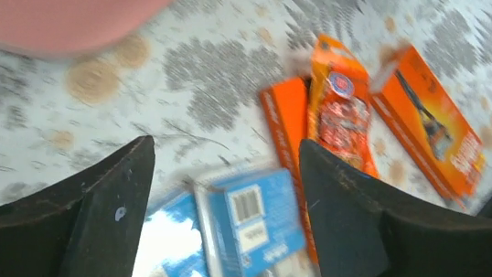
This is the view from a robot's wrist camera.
**Question:** Before grasping the blue pack at (x=252, y=206), should you move the gripper right?
**Answer:** yes

**Question:** How deep is the blue pack at (x=252, y=206) relative to the fingertips, in the gripper's pointing direction?
**Answer:** 36 mm along the approach axis.

